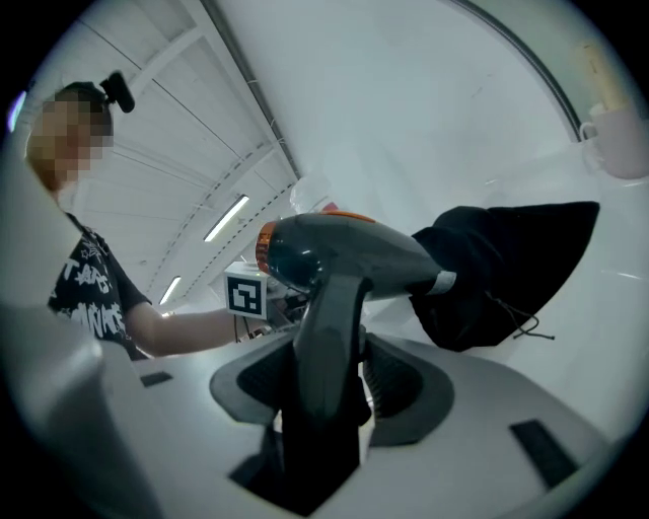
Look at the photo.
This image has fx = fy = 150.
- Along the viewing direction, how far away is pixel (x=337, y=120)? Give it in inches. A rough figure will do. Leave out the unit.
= 28
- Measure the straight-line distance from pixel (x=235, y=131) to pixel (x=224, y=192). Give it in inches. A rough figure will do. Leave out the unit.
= 39
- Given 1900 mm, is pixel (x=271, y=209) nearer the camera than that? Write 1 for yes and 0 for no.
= 0
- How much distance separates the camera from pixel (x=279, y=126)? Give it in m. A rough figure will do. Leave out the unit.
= 1.71
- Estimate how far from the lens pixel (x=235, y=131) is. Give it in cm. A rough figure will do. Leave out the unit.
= 152
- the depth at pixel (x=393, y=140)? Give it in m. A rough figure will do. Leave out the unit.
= 0.51
